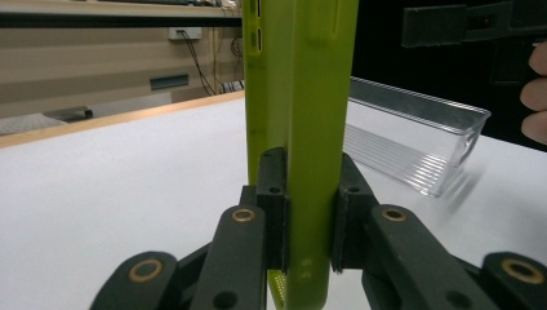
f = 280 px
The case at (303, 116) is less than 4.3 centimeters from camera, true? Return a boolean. false
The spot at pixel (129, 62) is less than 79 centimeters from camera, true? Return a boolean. false
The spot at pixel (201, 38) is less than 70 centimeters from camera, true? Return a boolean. false
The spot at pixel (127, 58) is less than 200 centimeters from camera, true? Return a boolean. true
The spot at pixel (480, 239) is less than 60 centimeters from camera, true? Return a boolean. true
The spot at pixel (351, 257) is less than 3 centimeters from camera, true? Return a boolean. false
